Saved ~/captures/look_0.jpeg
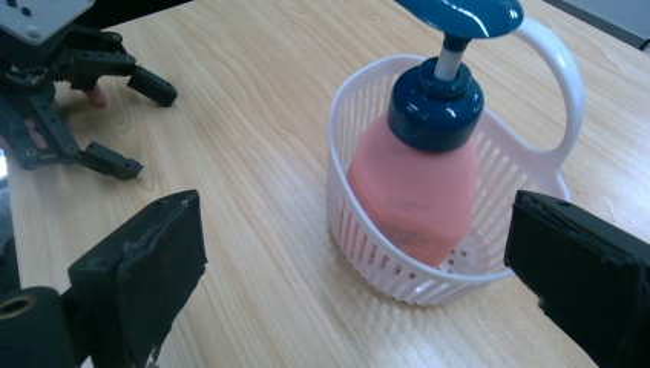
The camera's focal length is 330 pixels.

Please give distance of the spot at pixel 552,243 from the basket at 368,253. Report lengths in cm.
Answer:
10.6cm
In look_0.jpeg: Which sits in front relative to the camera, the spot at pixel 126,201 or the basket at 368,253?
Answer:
The basket at 368,253
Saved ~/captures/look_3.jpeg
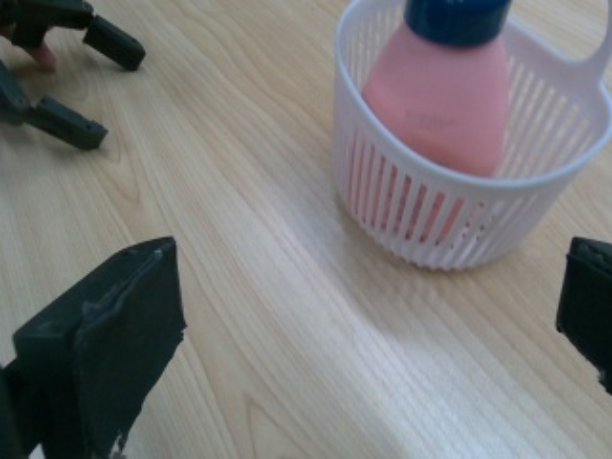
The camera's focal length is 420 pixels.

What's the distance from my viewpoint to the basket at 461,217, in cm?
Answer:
16.6cm
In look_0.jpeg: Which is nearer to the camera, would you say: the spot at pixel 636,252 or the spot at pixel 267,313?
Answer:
The spot at pixel 636,252
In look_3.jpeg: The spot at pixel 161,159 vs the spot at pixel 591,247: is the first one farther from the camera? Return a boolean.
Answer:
True
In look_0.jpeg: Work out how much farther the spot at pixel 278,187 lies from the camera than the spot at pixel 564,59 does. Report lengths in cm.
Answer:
13.5cm
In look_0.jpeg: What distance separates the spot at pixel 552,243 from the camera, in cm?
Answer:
7.5cm
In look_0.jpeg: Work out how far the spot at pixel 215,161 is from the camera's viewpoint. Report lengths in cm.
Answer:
28.3cm
